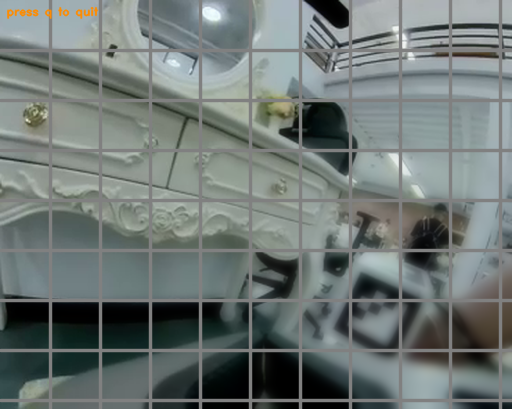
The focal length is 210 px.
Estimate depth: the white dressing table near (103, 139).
25.4 centimeters
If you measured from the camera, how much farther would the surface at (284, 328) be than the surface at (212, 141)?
26.5 centimeters
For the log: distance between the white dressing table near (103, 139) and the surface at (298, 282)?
60.6 centimeters
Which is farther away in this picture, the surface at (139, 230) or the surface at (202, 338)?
the surface at (202, 338)
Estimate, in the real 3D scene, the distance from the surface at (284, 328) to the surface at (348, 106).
354.4 centimeters
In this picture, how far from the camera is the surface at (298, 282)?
61.4 centimeters
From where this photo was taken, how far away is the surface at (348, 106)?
313.4 centimeters
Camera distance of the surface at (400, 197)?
500.9 centimeters
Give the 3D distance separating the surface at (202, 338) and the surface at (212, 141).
81.4 centimeters
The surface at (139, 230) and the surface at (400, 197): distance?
628.9 centimeters
